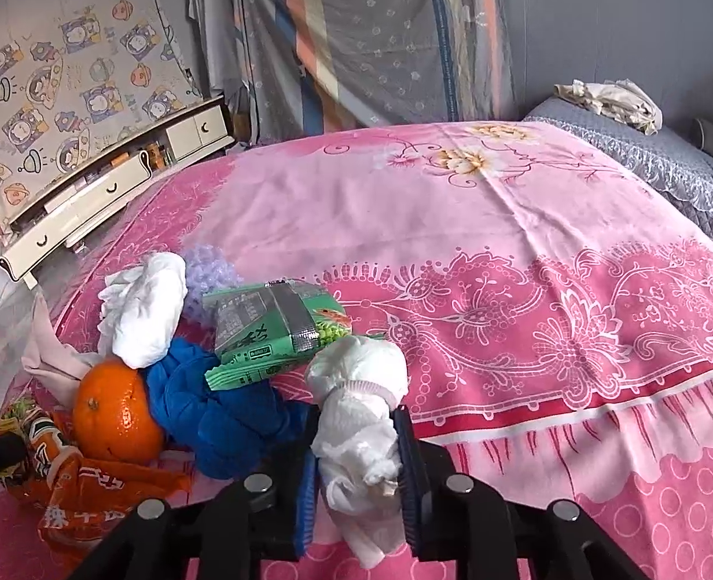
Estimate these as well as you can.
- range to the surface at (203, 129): 2.28m
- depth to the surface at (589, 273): 0.22m
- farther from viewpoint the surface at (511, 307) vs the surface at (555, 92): the surface at (555, 92)
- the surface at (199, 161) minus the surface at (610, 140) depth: 1.55m
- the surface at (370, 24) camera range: 1.43m
